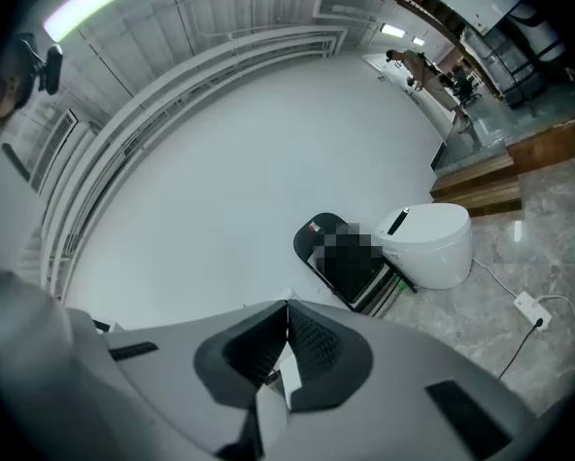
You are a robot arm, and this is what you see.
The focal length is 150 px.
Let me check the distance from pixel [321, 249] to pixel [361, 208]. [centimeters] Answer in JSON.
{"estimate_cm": 56.6}
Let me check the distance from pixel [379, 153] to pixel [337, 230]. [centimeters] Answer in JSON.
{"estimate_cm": 103.5}
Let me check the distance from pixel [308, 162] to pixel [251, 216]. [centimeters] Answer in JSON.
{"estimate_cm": 68.3}
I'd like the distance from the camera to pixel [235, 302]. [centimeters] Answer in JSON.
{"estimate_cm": 107.7}
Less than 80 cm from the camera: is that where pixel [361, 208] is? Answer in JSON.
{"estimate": false}
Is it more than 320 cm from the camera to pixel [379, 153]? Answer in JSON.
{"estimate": false}
